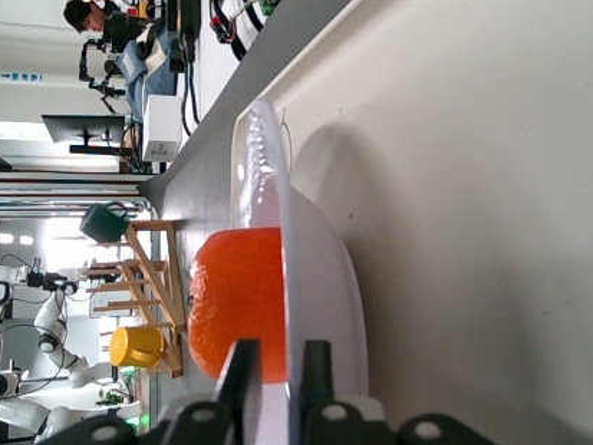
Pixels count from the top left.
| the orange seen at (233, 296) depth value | 0.21 m. |
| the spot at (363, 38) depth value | 0.22 m. |
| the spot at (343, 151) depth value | 0.24 m. |
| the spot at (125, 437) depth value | 0.11 m. |
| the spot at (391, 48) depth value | 0.20 m. |
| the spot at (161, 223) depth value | 1.12 m. |
